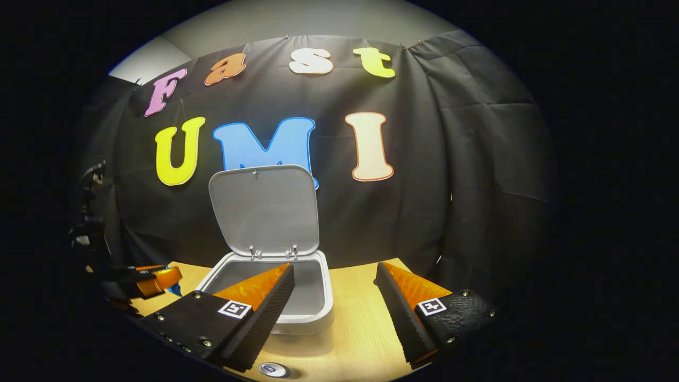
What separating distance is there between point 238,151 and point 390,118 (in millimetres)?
582

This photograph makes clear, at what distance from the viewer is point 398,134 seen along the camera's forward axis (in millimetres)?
617

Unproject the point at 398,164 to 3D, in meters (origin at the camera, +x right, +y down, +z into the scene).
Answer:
(0.243, -0.138, 0.634)

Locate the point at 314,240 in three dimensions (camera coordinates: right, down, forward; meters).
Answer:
(-0.041, 0.093, 0.298)

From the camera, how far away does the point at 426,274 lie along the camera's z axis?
2.407ft

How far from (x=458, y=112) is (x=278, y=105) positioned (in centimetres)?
74.1

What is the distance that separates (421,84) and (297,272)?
975mm

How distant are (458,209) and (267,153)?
0.80 m

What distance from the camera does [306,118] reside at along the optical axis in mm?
529

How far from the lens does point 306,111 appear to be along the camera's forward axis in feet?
1.73

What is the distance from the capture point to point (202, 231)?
47.8 centimetres

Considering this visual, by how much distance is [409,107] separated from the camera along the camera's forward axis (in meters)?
0.60

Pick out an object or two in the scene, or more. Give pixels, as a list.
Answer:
- pop can [273, 370]

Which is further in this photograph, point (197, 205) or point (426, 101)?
point (426, 101)

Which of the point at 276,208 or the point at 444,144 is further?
the point at 444,144

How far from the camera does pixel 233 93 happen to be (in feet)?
1.45

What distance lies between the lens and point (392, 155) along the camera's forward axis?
2.044ft
